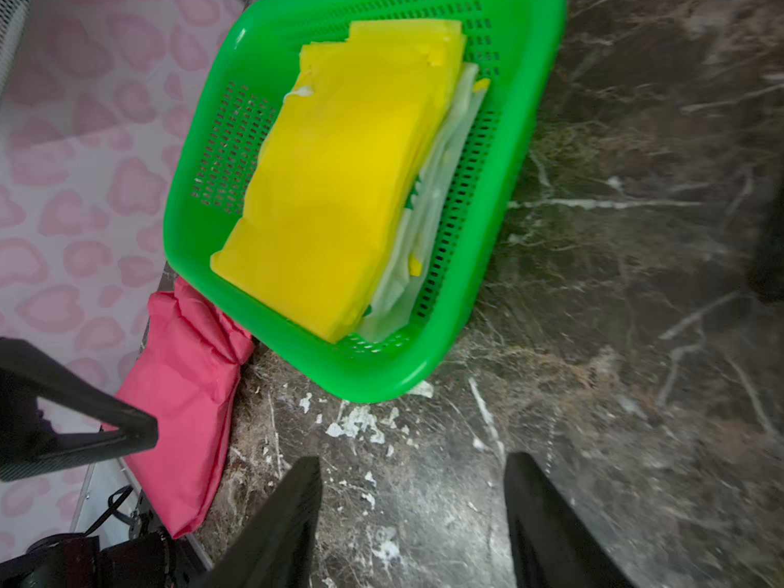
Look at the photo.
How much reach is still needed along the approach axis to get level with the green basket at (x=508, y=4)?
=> 203 millimetres
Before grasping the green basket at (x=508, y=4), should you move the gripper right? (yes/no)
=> yes
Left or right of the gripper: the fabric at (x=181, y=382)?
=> left
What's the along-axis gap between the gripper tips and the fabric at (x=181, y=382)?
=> 256 millimetres
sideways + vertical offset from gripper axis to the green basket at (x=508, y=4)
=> right: 62 millimetres; up: 134 millimetres
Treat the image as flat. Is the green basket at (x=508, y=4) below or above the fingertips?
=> above
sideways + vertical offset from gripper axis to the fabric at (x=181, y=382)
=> left: 273 millimetres; down: 203 millimetres
